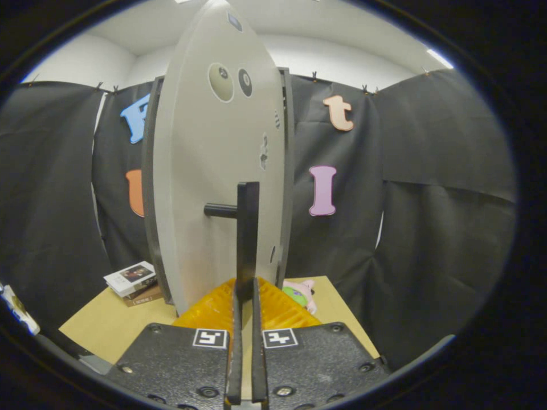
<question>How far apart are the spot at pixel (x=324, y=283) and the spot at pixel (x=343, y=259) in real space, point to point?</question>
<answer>13.5 centimeters</answer>
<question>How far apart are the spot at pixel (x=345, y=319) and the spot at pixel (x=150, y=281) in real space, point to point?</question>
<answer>41.2 centimeters</answer>
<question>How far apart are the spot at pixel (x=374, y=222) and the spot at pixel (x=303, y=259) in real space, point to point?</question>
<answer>25.4 centimeters</answer>
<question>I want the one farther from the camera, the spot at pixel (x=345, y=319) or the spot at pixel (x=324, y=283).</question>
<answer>The spot at pixel (x=324, y=283)</answer>
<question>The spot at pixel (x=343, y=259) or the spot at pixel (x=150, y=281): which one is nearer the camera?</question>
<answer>The spot at pixel (x=150, y=281)</answer>
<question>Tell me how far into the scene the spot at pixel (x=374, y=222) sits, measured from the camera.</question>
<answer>50.0 centimeters</answer>
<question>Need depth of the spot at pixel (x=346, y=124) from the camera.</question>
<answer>44.4 centimeters</answer>
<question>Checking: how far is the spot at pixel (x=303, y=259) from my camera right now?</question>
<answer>50.9 centimeters</answer>
